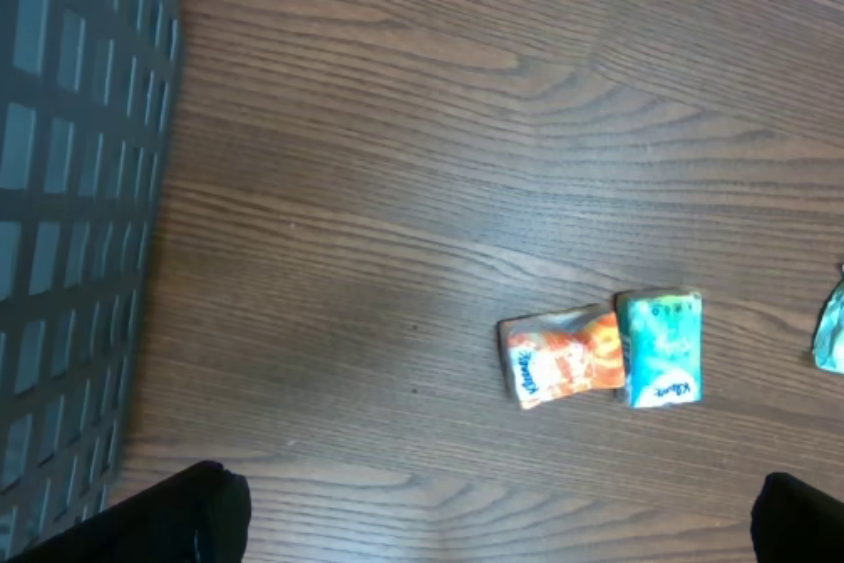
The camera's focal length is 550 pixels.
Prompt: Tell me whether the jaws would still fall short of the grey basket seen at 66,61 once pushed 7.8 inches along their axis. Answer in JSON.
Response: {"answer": false}

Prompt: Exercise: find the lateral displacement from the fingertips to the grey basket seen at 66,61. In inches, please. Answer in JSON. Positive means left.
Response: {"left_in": 5.8}

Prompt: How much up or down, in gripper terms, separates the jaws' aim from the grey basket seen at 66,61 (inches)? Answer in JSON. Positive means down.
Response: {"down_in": -2.6}

